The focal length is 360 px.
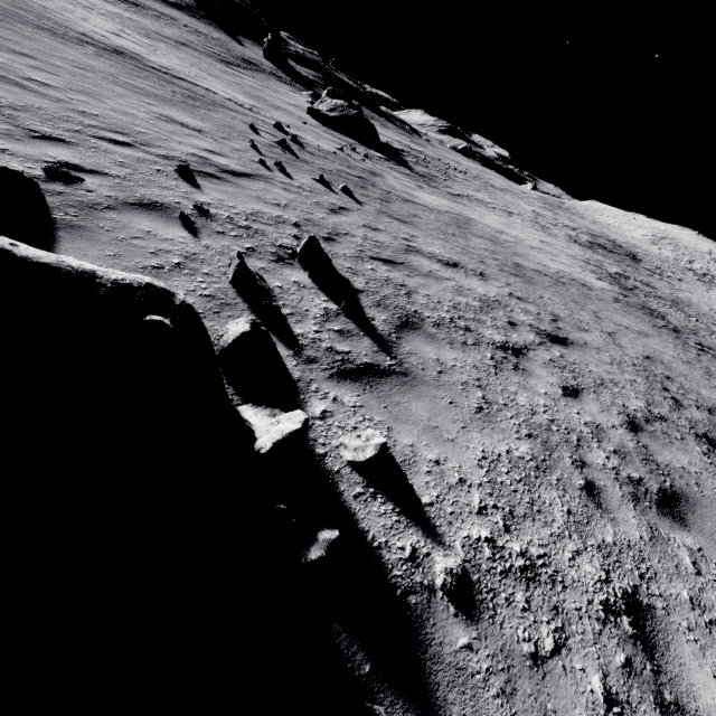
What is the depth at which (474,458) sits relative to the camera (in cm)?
364

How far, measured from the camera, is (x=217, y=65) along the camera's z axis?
2908 cm

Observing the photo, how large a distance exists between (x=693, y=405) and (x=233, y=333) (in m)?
9.94

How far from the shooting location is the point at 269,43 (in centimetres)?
4959

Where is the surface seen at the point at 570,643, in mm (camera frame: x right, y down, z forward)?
(1455, 1962, 2457)

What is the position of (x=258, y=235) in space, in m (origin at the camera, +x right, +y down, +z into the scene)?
(-1.61, -1.99, 5.83)

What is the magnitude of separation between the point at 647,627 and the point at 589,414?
323cm

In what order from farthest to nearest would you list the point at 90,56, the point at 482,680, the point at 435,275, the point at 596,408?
1. the point at 90,56
2. the point at 435,275
3. the point at 596,408
4. the point at 482,680

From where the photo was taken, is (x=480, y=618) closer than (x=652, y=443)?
Yes

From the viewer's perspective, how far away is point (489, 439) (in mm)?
3996

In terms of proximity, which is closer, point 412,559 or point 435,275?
point 412,559

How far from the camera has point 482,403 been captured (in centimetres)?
454

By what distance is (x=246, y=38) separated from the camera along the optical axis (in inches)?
2192

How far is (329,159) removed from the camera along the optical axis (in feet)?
47.8

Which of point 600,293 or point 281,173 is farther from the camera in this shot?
point 600,293

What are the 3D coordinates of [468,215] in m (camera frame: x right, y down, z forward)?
(5.57, -7.22, 18.11)

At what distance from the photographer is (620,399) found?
6.53 meters

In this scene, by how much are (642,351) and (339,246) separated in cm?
914

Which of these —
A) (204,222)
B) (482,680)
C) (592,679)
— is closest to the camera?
(482,680)

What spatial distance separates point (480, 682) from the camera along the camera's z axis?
205 cm

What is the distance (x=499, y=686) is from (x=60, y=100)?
35.7 ft

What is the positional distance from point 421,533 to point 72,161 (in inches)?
264

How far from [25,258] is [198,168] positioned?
689 cm
